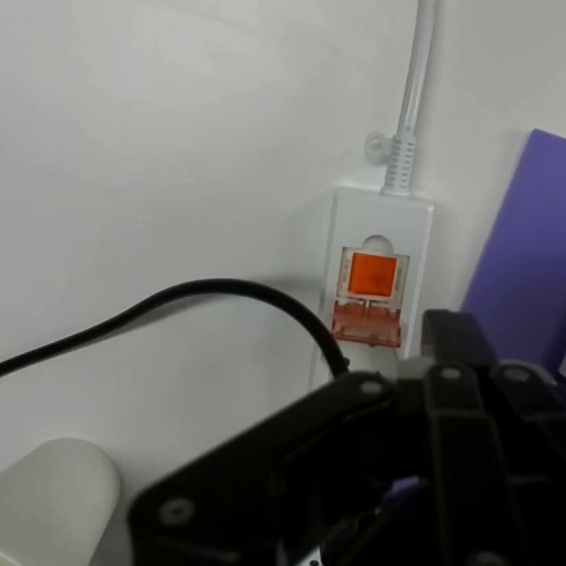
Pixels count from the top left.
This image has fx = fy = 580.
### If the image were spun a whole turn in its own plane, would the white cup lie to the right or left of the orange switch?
left

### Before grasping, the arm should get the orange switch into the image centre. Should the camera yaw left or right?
right

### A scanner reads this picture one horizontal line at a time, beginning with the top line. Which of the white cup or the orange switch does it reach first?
the orange switch

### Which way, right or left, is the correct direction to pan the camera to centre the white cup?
left

